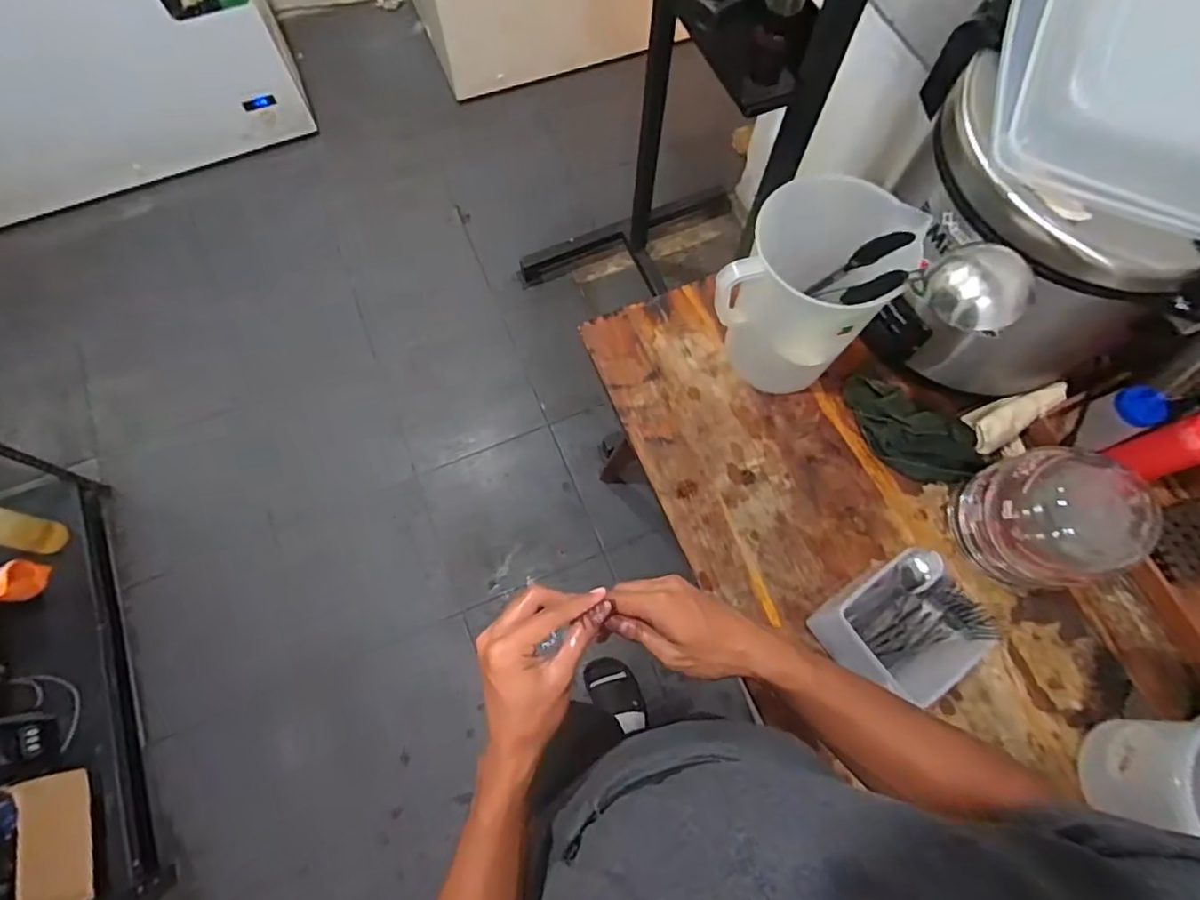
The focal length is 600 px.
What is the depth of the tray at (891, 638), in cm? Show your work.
Edges: (828, 655), (944, 561)
Actual size ≈ 18.8 cm
Size in pixels = √((944 - 828)² + (655 - 561)²) = 149 px
Distance from the camera = focal length · actual size / size in pixels = 600 · 18.8 / 149 = 75.7 cm
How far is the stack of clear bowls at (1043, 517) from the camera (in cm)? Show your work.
Edges: (948, 517), (1162, 517)
Actual size ≈ 28.5 cm
Size in pixels = 1162 - 948 = 214 px
Distance from the camera = focal length · actual size / size in pixels = 600 · 28.5 / 214 = 79.9 cm
